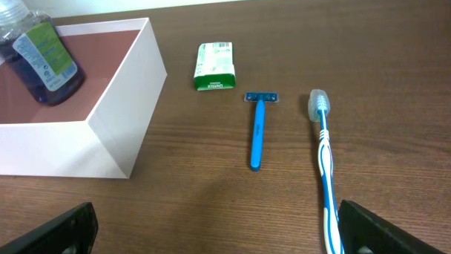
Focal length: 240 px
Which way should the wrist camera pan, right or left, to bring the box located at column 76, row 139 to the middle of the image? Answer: left
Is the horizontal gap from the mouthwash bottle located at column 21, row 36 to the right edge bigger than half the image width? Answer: yes
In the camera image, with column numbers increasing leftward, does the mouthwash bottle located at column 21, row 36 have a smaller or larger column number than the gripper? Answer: larger
